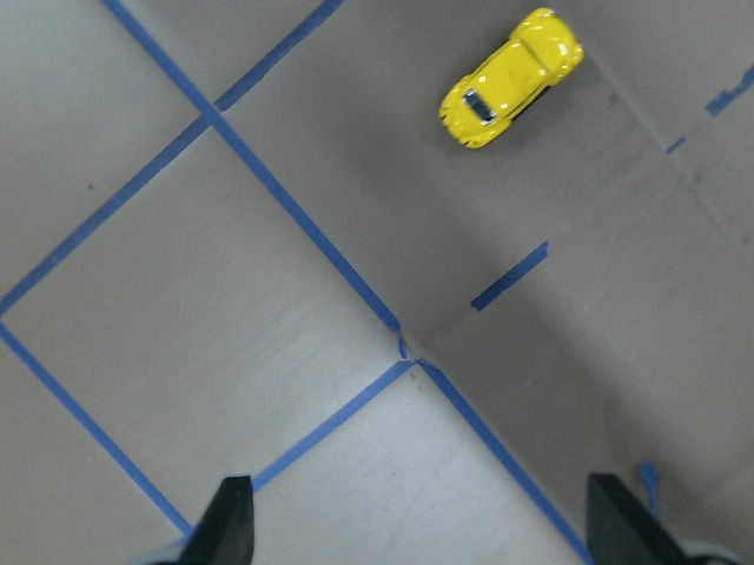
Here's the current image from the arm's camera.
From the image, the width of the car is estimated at 1.7 inches.
